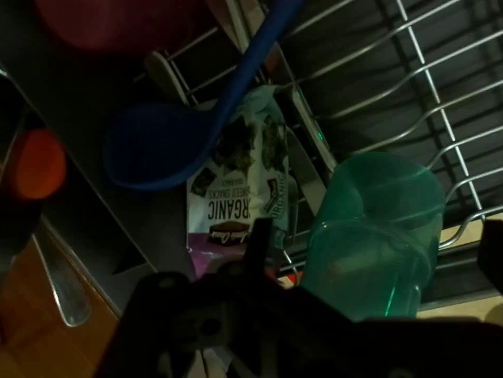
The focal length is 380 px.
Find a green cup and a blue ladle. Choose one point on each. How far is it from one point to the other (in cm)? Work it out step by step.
Green cup: pixel (377, 224), depth ≈ 23.0 cm
Blue ladle: pixel (161, 140), depth ≈ 28.1 cm
Offset across the image ≈ 15.9 cm
Depth offset = 28.1 - 23.0 = 5.1 cm
Total distance = sqrt(offset across the image^2 + depth offset^2) = sqrt(15.9^2 + 5.1^2) = 16.7 cm
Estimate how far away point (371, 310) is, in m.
0.21
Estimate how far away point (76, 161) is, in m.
0.24
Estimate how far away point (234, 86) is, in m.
0.25
